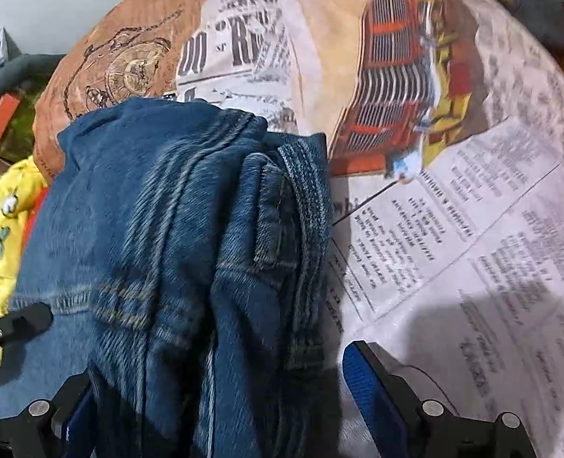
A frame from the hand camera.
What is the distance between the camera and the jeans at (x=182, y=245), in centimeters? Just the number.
8.8
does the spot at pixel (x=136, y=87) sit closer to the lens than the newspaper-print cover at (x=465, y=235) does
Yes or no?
No.
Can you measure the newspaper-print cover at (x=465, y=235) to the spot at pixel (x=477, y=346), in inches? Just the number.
1.8
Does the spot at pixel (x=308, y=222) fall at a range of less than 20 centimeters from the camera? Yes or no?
Yes.
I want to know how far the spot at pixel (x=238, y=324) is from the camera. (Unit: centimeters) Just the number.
8.8
